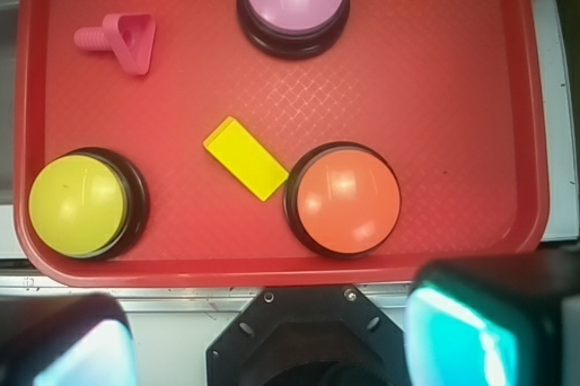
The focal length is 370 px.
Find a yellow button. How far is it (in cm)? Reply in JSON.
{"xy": [79, 205], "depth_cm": 25.2}
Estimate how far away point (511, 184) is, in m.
0.298
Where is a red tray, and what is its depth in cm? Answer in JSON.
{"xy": [475, 101], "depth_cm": 30.0}
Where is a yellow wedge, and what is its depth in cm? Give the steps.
Location: (246, 157)
Endpoints: (216, 129), (277, 190)
Size in the image = sqrt((277 - 216)^2 + (190 - 129)^2) = 86 px
True size ≈ 6.6 cm
Depth = focal length * true size / size in the image = 370 * 6.6 / 86 = 28.4 cm
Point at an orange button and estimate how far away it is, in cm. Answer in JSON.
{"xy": [344, 198], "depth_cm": 25.2}
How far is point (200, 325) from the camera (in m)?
0.304
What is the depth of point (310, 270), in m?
0.277
